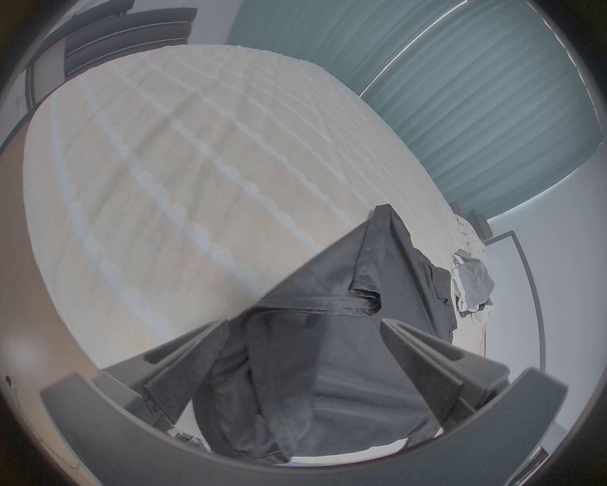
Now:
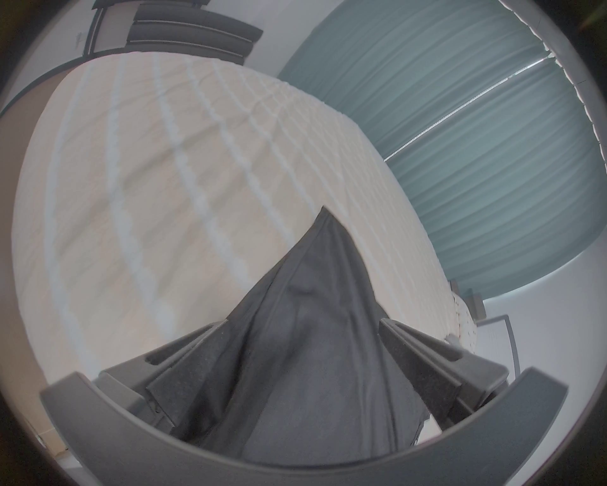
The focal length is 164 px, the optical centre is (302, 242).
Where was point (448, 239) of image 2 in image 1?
[441, 163]
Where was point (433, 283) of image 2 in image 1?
[432, 202]
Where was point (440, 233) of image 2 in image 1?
[432, 158]
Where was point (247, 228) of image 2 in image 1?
[248, 159]
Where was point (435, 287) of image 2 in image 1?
[435, 206]
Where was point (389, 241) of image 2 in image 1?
[378, 163]
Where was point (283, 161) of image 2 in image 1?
[261, 108]
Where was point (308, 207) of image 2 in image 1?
[294, 139]
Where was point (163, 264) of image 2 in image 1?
[189, 196]
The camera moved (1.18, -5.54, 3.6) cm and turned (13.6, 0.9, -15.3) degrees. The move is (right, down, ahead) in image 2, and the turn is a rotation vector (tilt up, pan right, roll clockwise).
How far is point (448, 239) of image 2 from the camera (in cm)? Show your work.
Same point in image 1: (441, 163)
Lens distortion: too large to triangulate
Depth by eye ≈ 116.9 cm
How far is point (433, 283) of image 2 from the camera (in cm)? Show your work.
Same point in image 1: (432, 202)
Lens distortion: too large to triangulate
Depth by eye ≈ 62.6 cm
